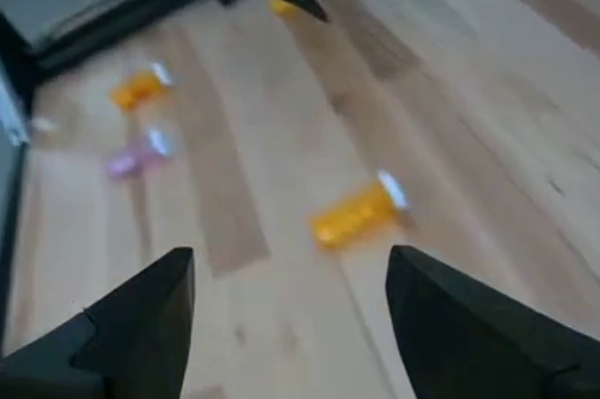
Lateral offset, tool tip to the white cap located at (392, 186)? About 8.5 centimeters right.
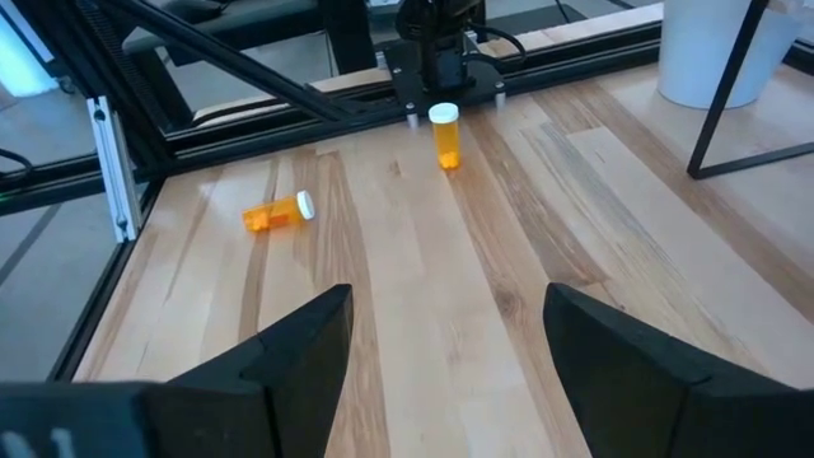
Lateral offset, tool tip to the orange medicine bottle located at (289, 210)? About 12.9 centimeters left.
